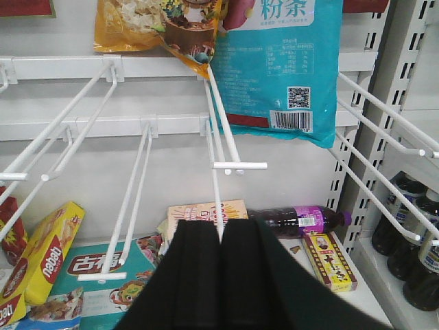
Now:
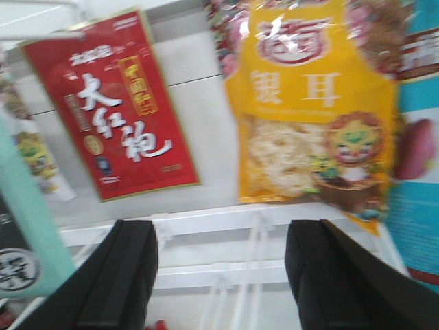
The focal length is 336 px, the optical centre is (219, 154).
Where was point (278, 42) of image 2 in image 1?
out of view
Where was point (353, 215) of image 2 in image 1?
[190, 57]
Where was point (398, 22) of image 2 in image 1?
out of view
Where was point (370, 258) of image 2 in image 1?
on the gripper
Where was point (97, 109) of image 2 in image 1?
out of view
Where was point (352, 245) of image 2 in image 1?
on the gripper
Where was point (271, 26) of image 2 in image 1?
out of view
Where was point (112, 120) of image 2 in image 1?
out of view
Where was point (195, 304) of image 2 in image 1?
[39, 163]
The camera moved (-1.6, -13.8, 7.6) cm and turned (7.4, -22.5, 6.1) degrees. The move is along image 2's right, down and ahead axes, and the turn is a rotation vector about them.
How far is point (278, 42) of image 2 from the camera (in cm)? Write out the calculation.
In image 1: out of view, so can't triangulate
Depth ≈ 32.3 cm
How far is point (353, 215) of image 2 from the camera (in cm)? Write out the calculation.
In image 1: (190, 57)
Lens distortion: small
With the camera's turn undone = (190, 57) rotated by (-7.4, 22.5, -6.1) degrees = (316, 97)
Shift in y = 97 − 215 = -118 px
Pixels from centre = 97 − 154 = -57 px
Depth = (focal length × move down − pixels from centre × move ahead) / shift = (336 × (-13.8) − (-57) × 7.6) / (-118) = (-4636.8 − (-433.2)) / (-118) = -4203.6 / (-118) = 35.6 cm
